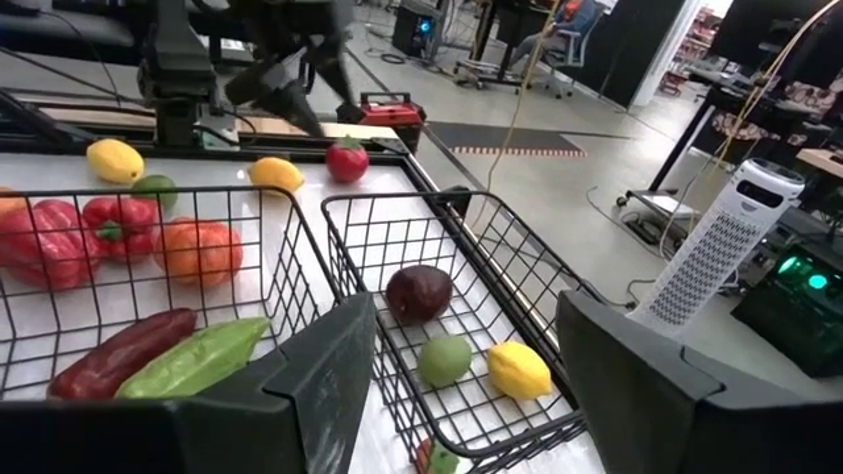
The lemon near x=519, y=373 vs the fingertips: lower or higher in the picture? lower
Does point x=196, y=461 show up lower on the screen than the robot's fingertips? yes
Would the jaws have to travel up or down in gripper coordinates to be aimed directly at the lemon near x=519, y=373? down
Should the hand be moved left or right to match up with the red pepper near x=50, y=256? left
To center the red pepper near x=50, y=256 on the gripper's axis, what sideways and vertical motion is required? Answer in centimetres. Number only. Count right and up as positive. [-35.1, -9.2]
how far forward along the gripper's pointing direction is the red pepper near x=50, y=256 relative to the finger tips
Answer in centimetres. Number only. 25.5
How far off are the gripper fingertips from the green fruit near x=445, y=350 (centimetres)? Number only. 32.9
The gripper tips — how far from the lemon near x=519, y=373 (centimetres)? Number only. 34.7
